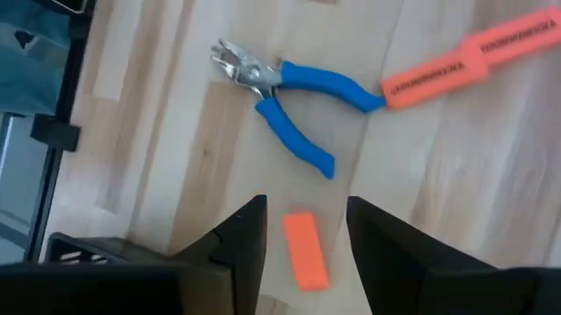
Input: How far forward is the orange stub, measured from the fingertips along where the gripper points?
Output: 72 millimetres
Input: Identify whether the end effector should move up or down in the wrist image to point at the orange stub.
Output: down
